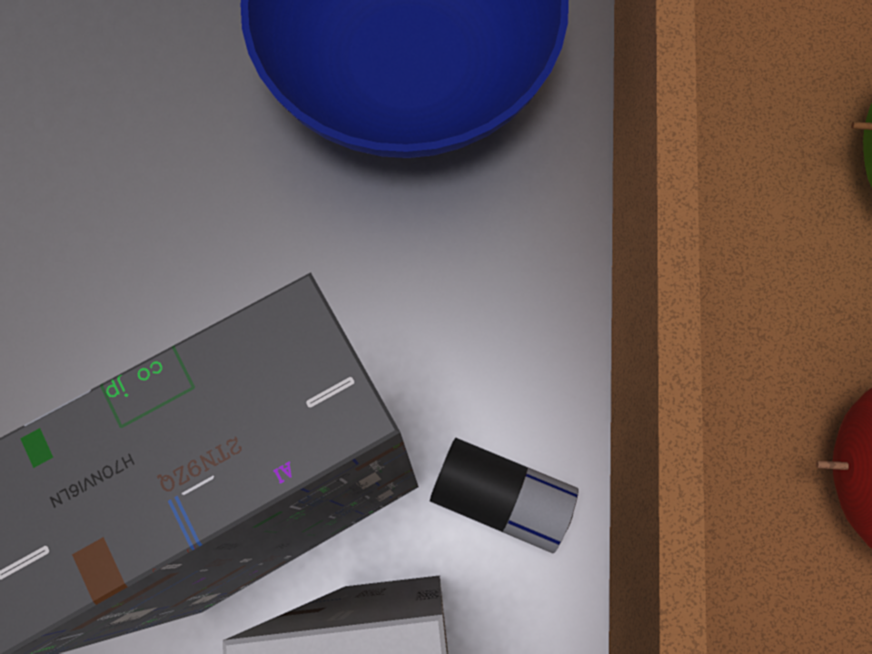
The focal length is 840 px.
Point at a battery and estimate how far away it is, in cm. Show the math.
Pixel: (505, 495)
Edge pixels: (440, 468), (569, 522)
Size in the image = √((569 - 440)² + (522 - 468)²) = 140 px
Physical size ≈ 5.0 cm
Distance from the camera = focal length · physical size / size in the image = 840 · 5.0 / 140 = 30.0 cm
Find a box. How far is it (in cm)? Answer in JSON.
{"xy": [192, 476], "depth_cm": 16.5}
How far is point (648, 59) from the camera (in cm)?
30.4
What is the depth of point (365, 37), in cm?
37.5
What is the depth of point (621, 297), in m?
0.327
